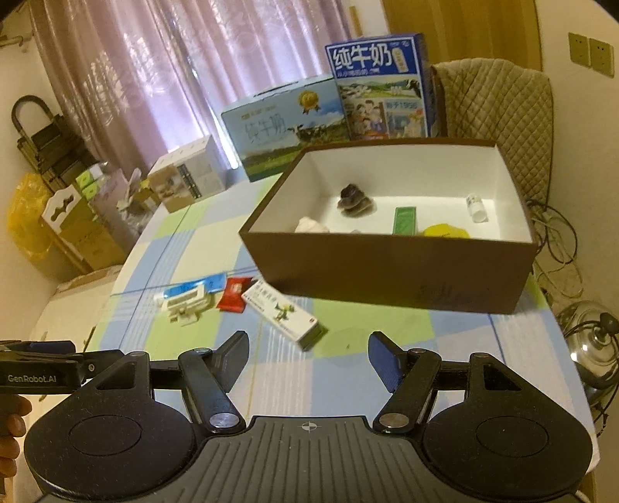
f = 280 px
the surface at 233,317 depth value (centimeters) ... 41.9
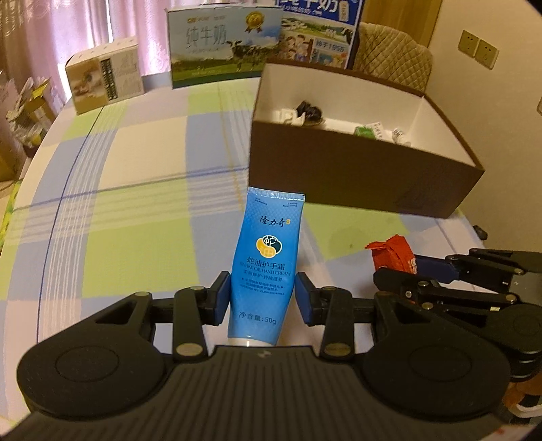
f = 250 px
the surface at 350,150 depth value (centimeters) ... 26.8
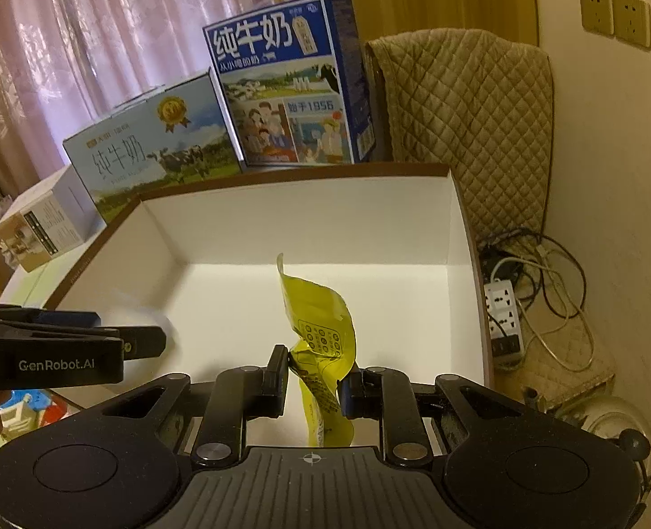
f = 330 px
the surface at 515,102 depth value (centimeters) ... 54.9
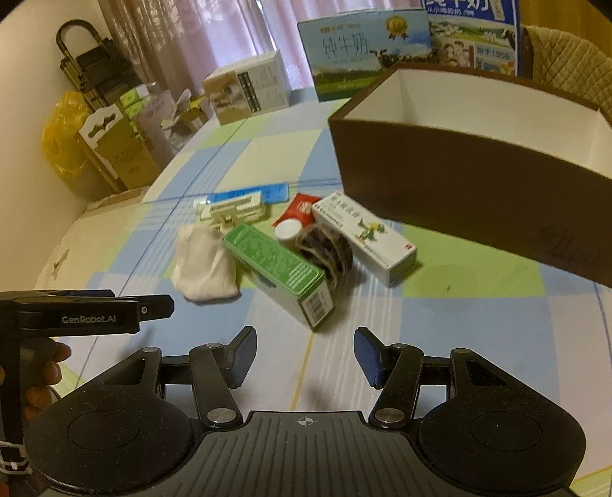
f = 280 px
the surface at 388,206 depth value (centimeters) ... 29.4
